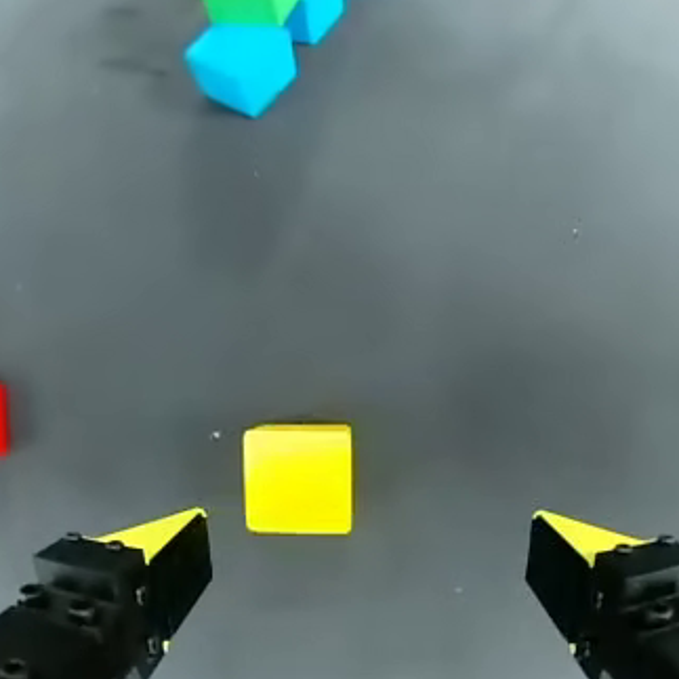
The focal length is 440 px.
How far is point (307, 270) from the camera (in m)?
0.157
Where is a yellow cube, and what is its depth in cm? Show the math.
Pixel: (297, 463)
Opposite edges: (244, 479), (350, 479)
Size in the image = 350 - 244 = 106 px
Real size ≈ 3.0 cm
Distance from the camera = focal length × real size / size in the image = 440 × 3.0 / 106 = 12.5 cm
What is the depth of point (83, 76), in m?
0.161
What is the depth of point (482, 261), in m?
0.159
